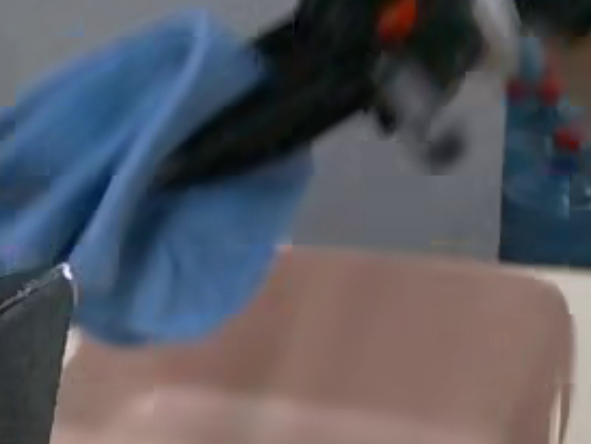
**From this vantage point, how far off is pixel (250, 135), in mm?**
249 millimetres

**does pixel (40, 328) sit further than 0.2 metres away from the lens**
no

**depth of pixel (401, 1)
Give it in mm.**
243 millimetres

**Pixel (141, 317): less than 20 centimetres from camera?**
no

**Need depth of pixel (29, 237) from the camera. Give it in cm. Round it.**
23 centimetres

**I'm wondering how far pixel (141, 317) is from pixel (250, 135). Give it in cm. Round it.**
6 centimetres

